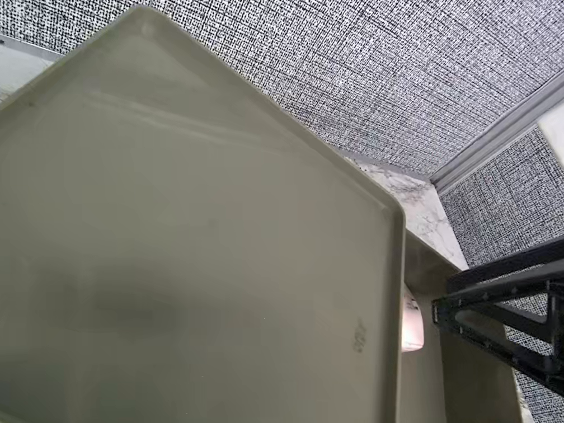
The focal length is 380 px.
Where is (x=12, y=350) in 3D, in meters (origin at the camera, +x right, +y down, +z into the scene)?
(-0.082, 0.039, 0.103)

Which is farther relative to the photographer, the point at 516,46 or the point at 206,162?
the point at 516,46

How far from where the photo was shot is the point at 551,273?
0.184 meters

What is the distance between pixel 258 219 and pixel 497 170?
75.8 cm

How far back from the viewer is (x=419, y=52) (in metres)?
0.619

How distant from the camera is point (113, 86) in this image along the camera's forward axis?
0.573ft

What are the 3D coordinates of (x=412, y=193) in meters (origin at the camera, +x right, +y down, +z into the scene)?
(0.246, -0.026, 0.755)

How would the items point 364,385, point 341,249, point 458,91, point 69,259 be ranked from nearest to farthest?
point 69,259 < point 364,385 < point 341,249 < point 458,91

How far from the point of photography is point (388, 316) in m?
0.202

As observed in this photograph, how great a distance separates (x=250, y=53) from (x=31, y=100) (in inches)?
17.11

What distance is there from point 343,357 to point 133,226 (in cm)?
10.8

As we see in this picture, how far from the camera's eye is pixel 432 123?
751mm

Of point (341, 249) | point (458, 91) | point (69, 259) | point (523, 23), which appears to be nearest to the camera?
point (69, 259)

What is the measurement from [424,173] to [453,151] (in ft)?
0.225

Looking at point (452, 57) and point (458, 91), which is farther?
point (458, 91)

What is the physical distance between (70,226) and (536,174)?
0.821 m

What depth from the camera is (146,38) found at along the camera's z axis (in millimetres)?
204

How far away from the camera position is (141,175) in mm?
160

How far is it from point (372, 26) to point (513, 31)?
232mm

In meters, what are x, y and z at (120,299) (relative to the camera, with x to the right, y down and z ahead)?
(-0.059, 0.030, 0.129)

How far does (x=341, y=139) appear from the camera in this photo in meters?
0.721

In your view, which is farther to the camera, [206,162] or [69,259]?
[206,162]

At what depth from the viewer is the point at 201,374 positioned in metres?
0.132
